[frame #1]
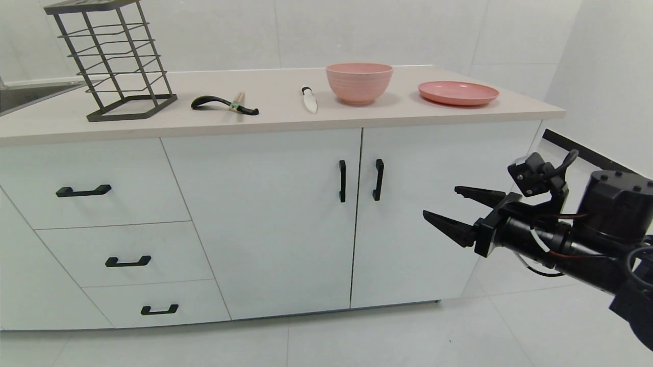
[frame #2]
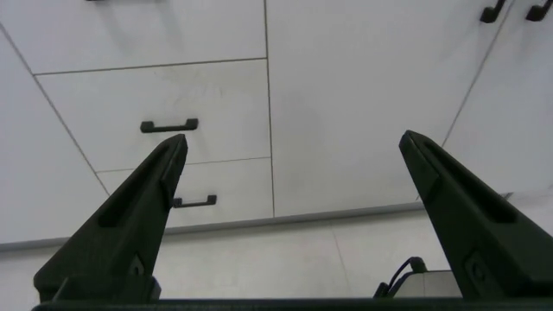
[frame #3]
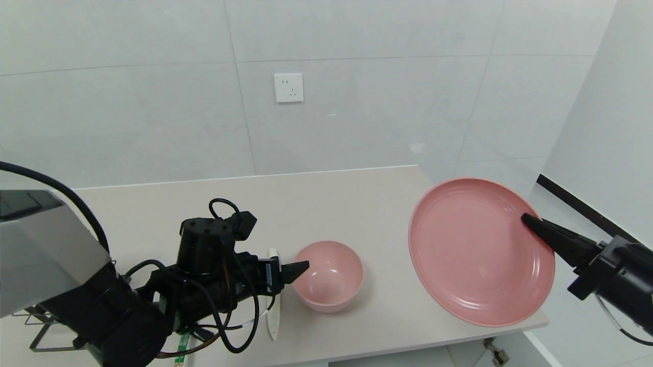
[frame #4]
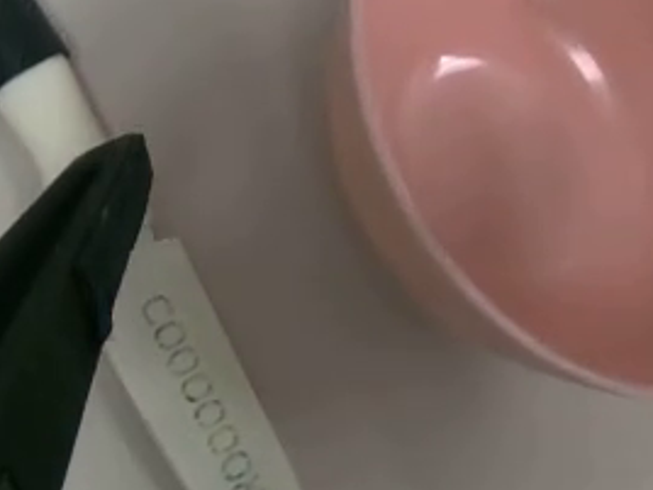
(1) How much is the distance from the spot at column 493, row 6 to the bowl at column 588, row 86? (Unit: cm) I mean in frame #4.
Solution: Around 4.2 cm.
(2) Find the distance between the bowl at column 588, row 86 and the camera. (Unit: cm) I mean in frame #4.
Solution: I'd say 25.5 cm.
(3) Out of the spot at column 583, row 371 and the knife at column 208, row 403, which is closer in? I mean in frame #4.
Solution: The spot at column 583, row 371.
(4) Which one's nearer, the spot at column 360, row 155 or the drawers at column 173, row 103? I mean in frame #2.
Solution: the drawers at column 173, row 103
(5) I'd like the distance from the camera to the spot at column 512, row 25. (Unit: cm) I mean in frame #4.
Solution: 24.9 cm from the camera.
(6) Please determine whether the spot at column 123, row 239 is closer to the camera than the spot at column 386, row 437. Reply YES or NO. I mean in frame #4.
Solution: YES
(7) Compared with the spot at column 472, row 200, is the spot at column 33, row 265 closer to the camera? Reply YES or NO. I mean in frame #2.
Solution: NO
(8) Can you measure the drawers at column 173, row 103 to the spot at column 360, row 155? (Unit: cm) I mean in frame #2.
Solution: ~40.8 cm
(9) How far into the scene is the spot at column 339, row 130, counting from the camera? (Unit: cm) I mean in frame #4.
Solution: About 19.0 cm from the camera.
